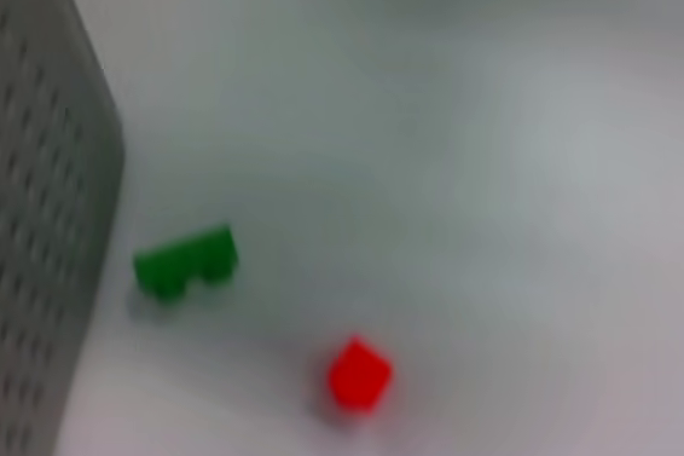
(1) Quick one: tapping the green block at (207, 257) to move it farther from the red block at (360, 374). left or right side, as seen in the image?
Solution: right
(2) A horizontal scan of the image sees the red block at (360, 374) before the green block at (207, 257). At which edge, right or left, does the scan finish?
Solution: left
